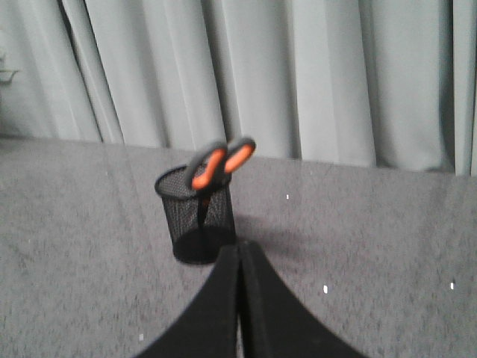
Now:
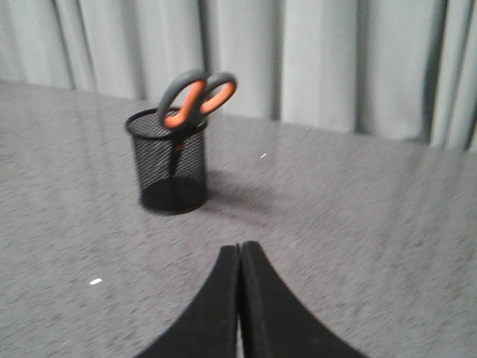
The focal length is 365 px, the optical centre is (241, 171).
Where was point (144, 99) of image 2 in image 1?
[168, 145]
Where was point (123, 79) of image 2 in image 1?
[148, 129]
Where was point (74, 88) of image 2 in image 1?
[102, 140]
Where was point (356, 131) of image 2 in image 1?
[377, 165]
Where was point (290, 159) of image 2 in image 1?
[314, 198]
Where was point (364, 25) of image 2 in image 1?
[375, 65]
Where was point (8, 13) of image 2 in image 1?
[39, 77]
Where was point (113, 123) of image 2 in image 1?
[141, 174]
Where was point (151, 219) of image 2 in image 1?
[186, 270]
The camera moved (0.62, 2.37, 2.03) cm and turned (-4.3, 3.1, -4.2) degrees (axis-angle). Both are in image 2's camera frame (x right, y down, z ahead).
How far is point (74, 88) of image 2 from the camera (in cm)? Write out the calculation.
In image 1: (102, 140)
Lens distortion: small
Without the rotation = (102, 140) rotated by (4.3, -3.1, 4.2) degrees = (81, 100)
Shift in y = 100 - 88 = 12 px
Pixels from centre = 100 - 171 = -71 px
Depth = (focal length * move down - pixels from centre * move ahead) / shift = (365 * 2.37 - (-71) * 2.03) / 12 = (865.05 - (-144.13)) / 12 = 1009.18 / 12 = 84.1 cm
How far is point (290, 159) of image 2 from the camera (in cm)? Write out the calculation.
In image 1: (314, 198)
Lens distortion: small
Without the rotation = (314, 198) rotated by (4.3, -3.1, 4.2) degrees = (292, 175)
Shift in y = 175 - 159 = 16 px
Pixels from centre = 175 - 171 = 4 px
Depth = (focal length * move down - pixels from centre * move ahead) / shift = (365 * 2.37 - 4 * 2.03) / 16 = (865.05 - 8.12) / 16 = 856.93 / 16 = 53.6 cm
